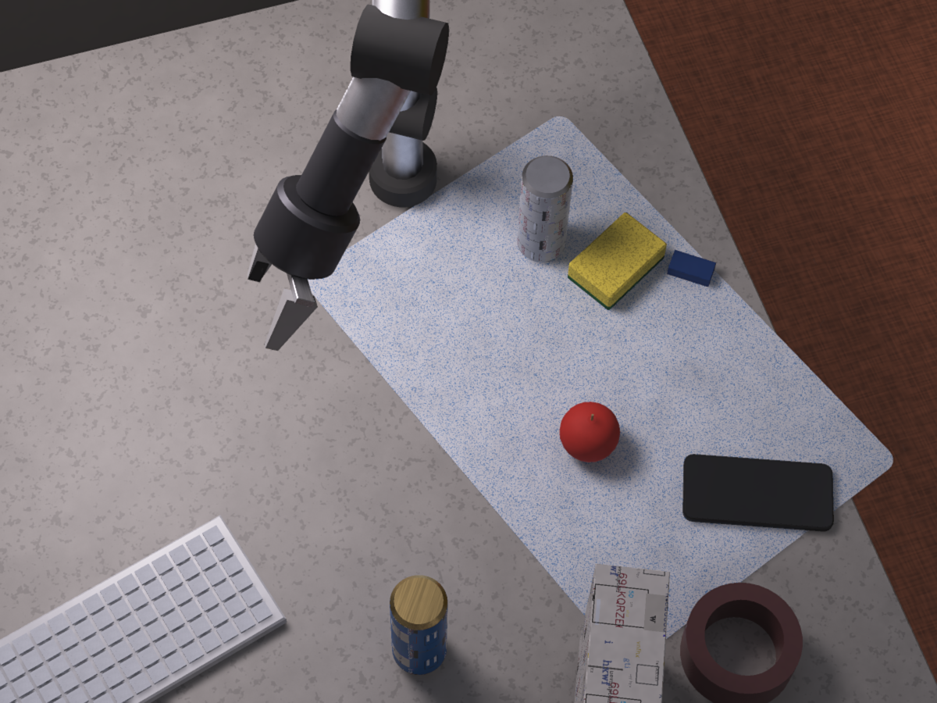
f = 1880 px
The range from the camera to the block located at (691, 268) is 6.6 ft.
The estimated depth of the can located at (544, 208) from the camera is 6.4 ft.
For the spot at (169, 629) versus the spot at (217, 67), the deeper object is the spot at (217, 67).
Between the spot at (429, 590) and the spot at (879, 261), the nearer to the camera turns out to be the spot at (429, 590).
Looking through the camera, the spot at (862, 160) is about 9.3 ft away.
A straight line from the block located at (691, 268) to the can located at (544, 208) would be 0.6 ft long.
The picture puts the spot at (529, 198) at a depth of 6.4 ft.
